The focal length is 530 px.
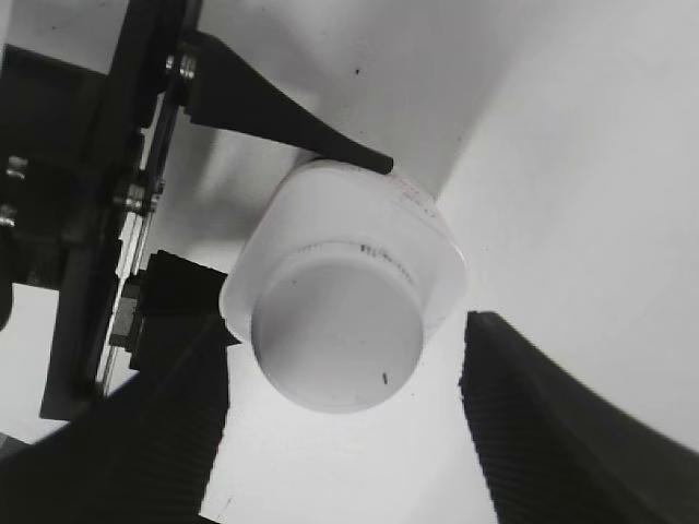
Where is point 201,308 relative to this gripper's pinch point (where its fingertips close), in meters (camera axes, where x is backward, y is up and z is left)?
(-0.046, 0.005, 0.046)

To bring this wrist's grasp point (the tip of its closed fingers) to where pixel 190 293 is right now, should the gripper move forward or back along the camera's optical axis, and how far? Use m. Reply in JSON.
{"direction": "forward", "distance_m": 0.049}

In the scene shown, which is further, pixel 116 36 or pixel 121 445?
pixel 116 36

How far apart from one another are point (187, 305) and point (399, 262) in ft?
0.249

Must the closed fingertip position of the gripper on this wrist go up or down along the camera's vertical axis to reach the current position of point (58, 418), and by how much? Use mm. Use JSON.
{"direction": "down", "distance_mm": 32}

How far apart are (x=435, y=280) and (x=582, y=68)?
12.8 centimetres

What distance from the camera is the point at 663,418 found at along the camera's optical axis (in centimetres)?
26.2

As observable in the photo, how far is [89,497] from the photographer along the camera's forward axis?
6.0 cm

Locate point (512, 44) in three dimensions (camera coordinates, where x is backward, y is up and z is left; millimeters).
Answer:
(-210, 77, -63)

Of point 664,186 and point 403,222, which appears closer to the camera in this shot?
point 403,222

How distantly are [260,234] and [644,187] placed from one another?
6.74 inches

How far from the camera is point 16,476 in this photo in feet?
0.211

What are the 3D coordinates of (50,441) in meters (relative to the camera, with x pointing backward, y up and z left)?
(-0.073, -0.027, 0.041)

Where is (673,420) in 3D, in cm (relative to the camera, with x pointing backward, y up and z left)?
(-26.2, -8.7, -15.6)

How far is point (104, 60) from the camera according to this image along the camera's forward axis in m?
0.213

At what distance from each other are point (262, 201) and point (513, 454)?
0.163m

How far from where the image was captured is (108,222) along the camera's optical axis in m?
0.144

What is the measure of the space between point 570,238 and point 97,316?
18.9cm

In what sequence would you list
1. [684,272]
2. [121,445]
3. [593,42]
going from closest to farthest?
[121,445]
[593,42]
[684,272]

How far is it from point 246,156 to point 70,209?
0.100m

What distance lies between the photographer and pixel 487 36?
21.0 centimetres

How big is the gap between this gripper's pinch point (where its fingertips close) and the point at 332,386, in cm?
0.8

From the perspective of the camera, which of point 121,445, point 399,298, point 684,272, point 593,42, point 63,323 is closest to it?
point 121,445

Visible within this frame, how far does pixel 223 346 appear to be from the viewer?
117 mm

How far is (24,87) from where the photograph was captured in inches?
5.30

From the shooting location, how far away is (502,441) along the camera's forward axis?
0.097 meters

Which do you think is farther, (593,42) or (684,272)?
(684,272)
